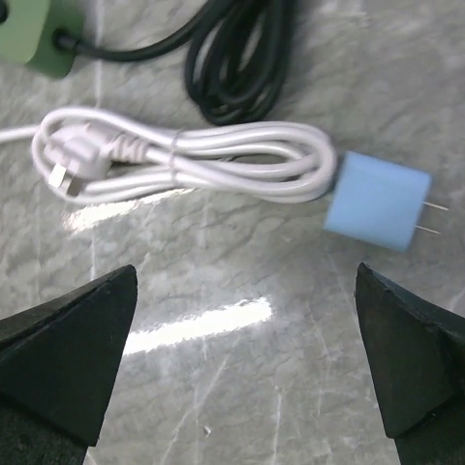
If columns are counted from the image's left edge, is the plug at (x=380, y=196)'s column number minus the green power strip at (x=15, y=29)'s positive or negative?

positive

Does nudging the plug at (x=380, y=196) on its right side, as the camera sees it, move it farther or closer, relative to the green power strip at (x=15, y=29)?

closer

